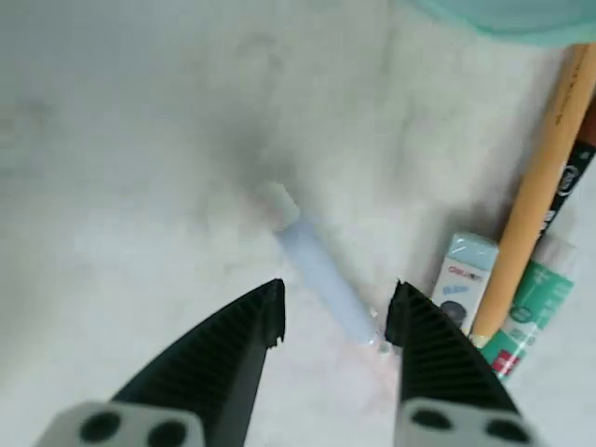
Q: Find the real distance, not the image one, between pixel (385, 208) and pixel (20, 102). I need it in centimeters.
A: Estimated: 12.3 cm.
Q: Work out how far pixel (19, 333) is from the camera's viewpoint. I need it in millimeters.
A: About 142 mm from the camera.
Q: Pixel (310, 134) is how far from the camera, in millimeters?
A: The depth is 146 mm.
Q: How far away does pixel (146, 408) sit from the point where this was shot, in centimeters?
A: Approximately 7.6 cm.
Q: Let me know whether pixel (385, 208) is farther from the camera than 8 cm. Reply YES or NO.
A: YES
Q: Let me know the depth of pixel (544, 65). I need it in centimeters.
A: 15.9 cm.
